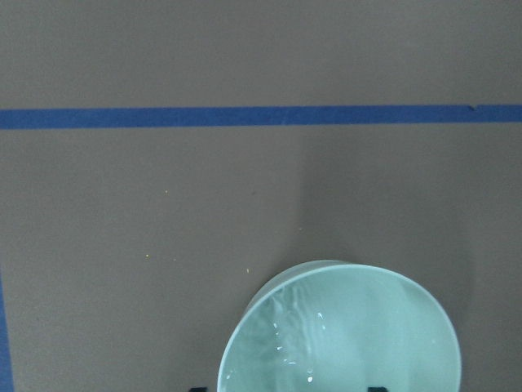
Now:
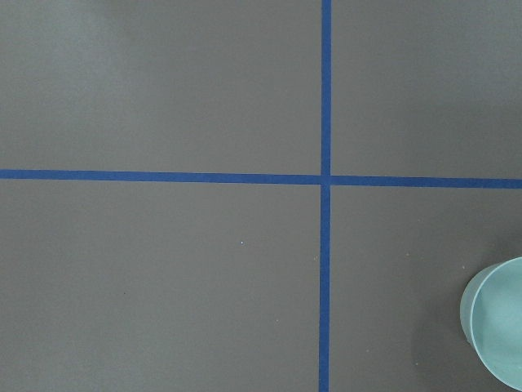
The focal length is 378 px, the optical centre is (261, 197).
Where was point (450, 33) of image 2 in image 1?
out of view
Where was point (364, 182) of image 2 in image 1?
[55, 122]
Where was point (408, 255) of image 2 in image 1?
[151, 255]
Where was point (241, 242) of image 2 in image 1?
out of view
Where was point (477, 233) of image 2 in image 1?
[273, 208]
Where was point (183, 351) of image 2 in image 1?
out of view
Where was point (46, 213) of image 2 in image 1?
out of view
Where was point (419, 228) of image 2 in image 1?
[169, 205]
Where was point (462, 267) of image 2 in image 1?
[249, 268]
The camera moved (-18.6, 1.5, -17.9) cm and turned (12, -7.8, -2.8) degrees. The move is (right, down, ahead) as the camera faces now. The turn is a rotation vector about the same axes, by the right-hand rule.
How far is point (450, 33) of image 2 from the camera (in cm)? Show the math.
Same point in image 1: out of view, so can't triangulate
Depth ~ 40.0 cm
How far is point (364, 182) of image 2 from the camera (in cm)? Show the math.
Same point in image 1: (55, 122)
Lens distortion: small
Without the rotation = (55, 122) rotated by (-12, 7.8, 2.8) degrees = (123, 196)
Shift in x = 123 - 364 = -241 px
Pixels from centre = 123 - 261 = -138 px
Depth = (focal length * move right - pixels from centre * move ahead) / shift = (378 * (-18.6) - (-138) * (-17.9)) / (-241) = (-7030.8 - 2470.2) / (-241) = -9501 / (-241) = 39.4 cm
